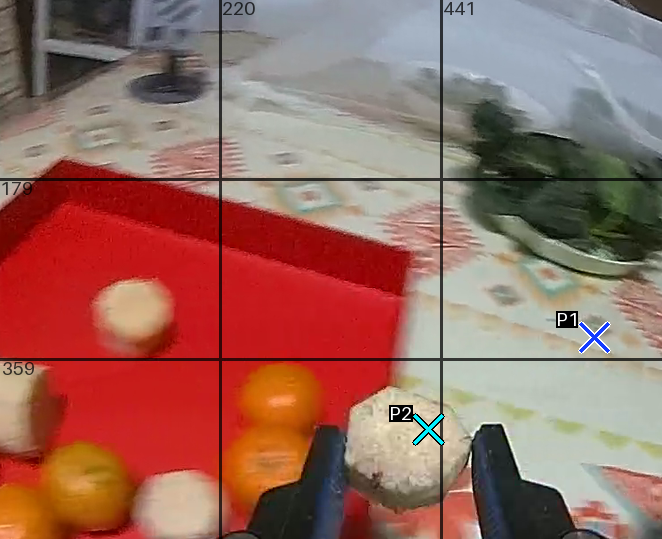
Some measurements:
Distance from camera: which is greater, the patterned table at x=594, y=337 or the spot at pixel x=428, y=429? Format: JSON {"estimate": "patterned table at x=594, y=337"}
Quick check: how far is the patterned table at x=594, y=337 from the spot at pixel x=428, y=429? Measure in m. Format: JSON {"estimate_m": 0.261}
